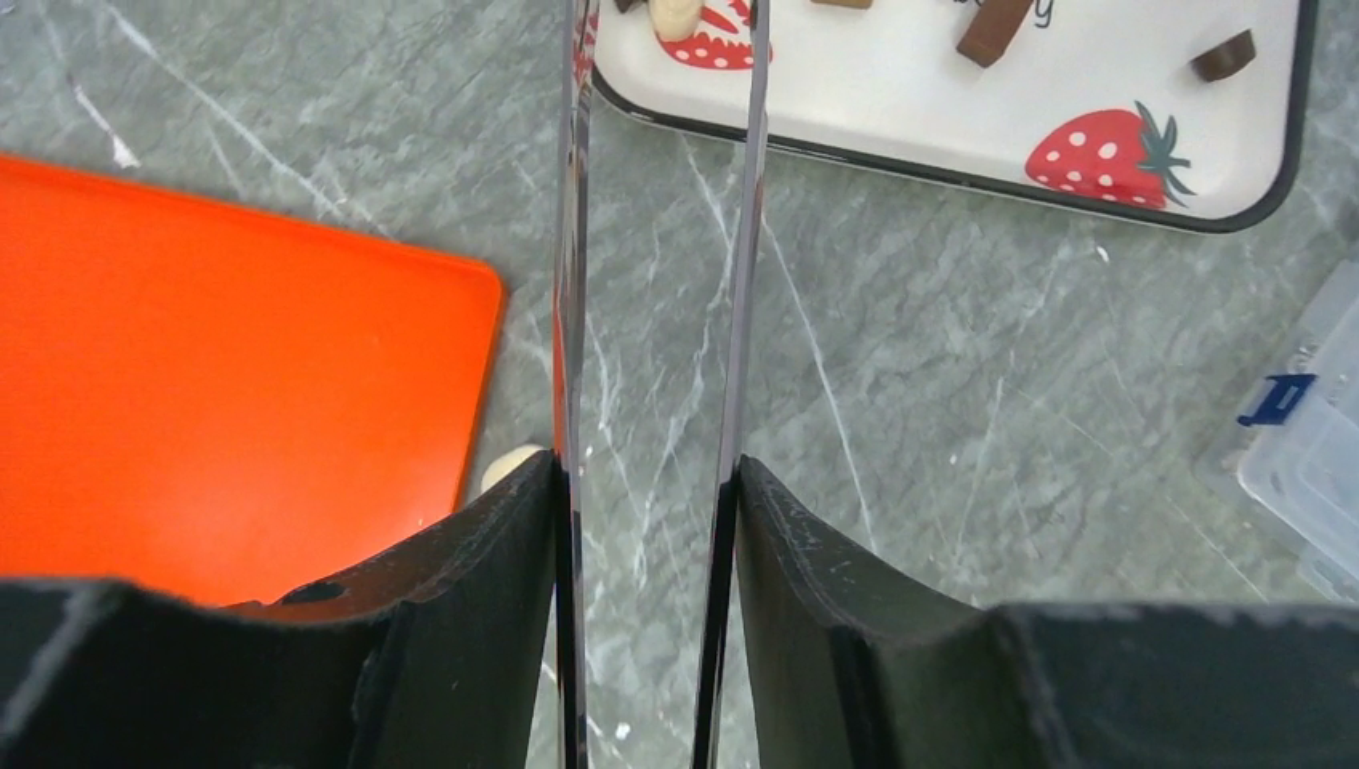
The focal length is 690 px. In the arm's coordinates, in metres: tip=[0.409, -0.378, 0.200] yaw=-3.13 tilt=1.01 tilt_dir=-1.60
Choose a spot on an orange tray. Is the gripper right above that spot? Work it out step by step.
Orange tray: at (247, 351)
Going straight down, the gripper lands at: (641, 471)
Error right in the image: about -0.183 m
Error up in the image: about 0.053 m
Image right, in the arm's axes = (cos(yaw), sin(yaw)) = (cos(-3.13), sin(-3.13)) = (-1.000, -0.012)
Image up, in the arm's axes = (-sin(yaw), cos(yaw)) = (0.012, -1.000)
Move = error right * image right + error up * image up = -0.183 * (-1.000, -0.012) + 0.053 * (0.012, -1.000) = (0.184, -0.051) m
Target = tip + move = (0.409, -0.378) + (0.184, -0.051) = (0.593, -0.429) m
Distance to move = sqrt(0.184^2 + (-0.051)^2) = 0.191 m
Lined up (within 0.02 m)? 0.191 >= 0.02, so no
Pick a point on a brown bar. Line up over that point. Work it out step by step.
Brown bar: at (992, 39)
Going straight down, the gripper lands at: (641, 471)
Error right in the image: about 0.164 m
Error up in the image: about 0.207 m
Image right, in the arm's axes = (cos(yaw), sin(yaw)) = (cos(-3.13), sin(-3.13)) = (-1.000, -0.012)
Image up, in the arm's axes = (-sin(yaw), cos(yaw)) = (0.012, -1.000)
Move = error right * image right + error up * image up = 0.164 * (-1.000, -0.012) + 0.207 * (0.012, -1.000) = (-0.162, -0.209) m
Target = tip + move = (0.409, -0.378) + (-0.162, -0.209) = (0.247, -0.587) m
Distance to move = sqrt((-0.162)^2 + (-0.209)^2) = 0.264 m
Lined up before moving (within 0.02 m)? 0.264 >= 0.02, so no
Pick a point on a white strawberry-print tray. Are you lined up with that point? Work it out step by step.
White strawberry-print tray: at (1087, 127)
Going straight down, the gripper lands at: (641, 471)
Error right in the image: about 0.220 m
Error up in the image: about 0.173 m
Image right, in the arm's axes = (cos(yaw), sin(yaw)) = (cos(-3.13), sin(-3.13)) = (-1.000, -0.012)
Image up, in the arm's axes = (-sin(yaw), cos(yaw)) = (0.012, -1.000)
Move = error right * image right + error up * image up = 0.220 * (-1.000, -0.012) + 0.173 * (0.012, -1.000) = (-0.218, -0.176) m
Target = tip + move = (0.409, -0.378) + (-0.218, -0.176) = (0.191, -0.554) m
Distance to move = sqrt((-0.218)^2 + (-0.176)^2) = 0.280 m
Lined up (within 0.02 m)? 0.280 >= 0.02, so no
